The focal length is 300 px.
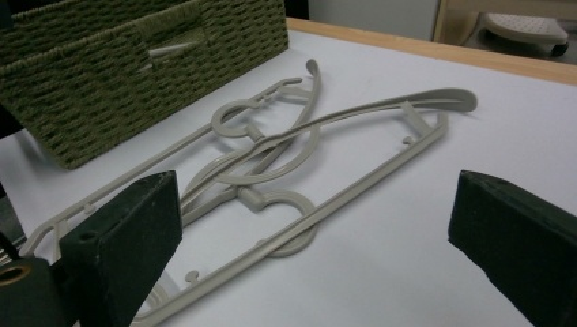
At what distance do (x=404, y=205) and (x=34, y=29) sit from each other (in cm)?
57.7

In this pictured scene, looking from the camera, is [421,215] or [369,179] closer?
[421,215]

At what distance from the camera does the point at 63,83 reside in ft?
0.997

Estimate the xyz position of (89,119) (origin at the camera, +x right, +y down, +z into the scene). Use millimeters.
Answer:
(-224, -50, 331)

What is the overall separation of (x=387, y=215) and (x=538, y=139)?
0.570 ft

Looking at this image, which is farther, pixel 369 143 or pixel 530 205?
pixel 369 143

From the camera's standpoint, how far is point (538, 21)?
1.452 meters

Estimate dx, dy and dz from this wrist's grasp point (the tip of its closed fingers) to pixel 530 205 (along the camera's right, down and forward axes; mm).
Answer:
(49, 3, -42)

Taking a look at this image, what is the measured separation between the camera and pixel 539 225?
66 millimetres

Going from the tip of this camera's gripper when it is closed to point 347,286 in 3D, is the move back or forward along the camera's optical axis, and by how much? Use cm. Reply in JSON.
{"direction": "forward", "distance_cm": 9.4}

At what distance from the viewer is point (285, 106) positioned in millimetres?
378

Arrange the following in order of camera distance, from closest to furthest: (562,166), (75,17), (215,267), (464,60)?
(215,267) → (562,166) → (464,60) → (75,17)

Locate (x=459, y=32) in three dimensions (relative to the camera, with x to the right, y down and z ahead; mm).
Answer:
(881, -675, 1510)

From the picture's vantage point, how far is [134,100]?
356 millimetres

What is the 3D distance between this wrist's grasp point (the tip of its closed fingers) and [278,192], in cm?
16.0

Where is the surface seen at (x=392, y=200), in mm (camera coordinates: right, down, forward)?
(89, 32, 252)

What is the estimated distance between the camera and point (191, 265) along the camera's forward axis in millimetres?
235

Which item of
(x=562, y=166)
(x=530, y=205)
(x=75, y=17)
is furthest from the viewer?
(x=75, y=17)

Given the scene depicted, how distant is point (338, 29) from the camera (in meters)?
0.561

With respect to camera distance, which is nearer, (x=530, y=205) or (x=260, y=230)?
(x=530, y=205)

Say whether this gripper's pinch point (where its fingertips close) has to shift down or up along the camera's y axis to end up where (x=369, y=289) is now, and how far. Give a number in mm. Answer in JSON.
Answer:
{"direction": "down", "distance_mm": 80}

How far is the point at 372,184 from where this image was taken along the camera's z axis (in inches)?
10.32

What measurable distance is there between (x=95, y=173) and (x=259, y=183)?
0.196 metres

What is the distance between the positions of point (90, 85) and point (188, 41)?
130 millimetres

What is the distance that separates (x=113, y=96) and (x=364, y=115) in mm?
289

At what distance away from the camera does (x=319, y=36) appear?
0.527m

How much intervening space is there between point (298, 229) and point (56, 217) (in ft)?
0.736
